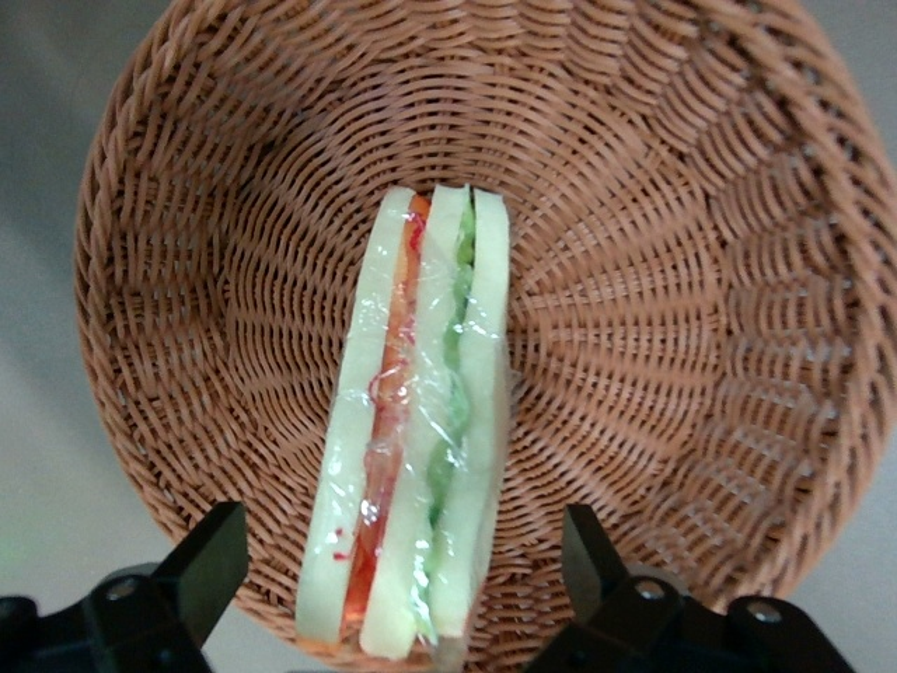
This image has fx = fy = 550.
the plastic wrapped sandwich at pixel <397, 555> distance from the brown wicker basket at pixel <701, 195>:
163 mm
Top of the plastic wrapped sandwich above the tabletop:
131 mm
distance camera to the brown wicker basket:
198 mm
